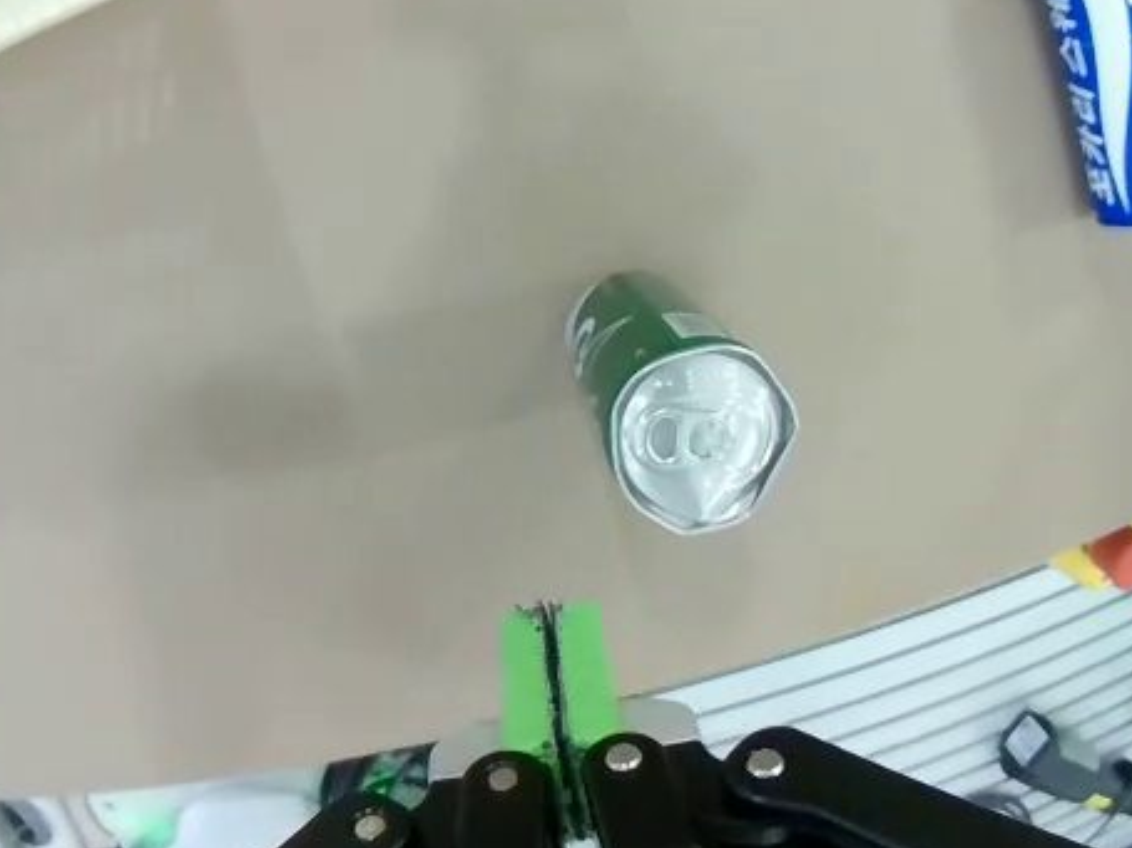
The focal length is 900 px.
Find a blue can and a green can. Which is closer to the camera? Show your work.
Blue can: at (1120, 63), depth ≈ 30.2 cm
Green can: at (682, 409), depth ≈ 23.1 cm
Comparison: 23.1 < 30.2
Closer to the camera: green can
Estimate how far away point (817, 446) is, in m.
0.384
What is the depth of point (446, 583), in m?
0.380
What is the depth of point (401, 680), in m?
0.391
